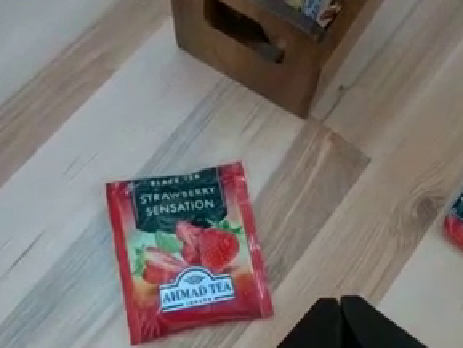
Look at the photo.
1. Quick check: width of the red sachet at x=189, y=262? No need to be exact.
Maybe 0.06 m.
